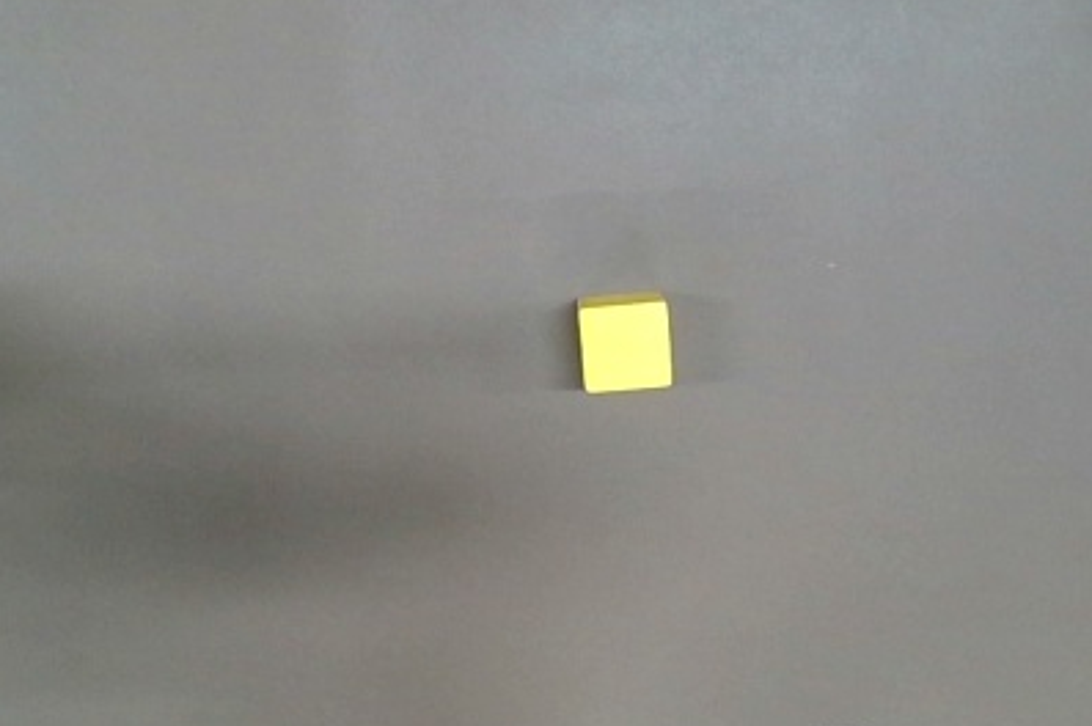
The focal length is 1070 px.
Question: width of the yellow block? Use centimetres.
Answer: I'd estimate 5cm.

Question: how far away is the yellow block from the camera in this shot
Use centimetres.
Answer: Somewhere near 60cm.

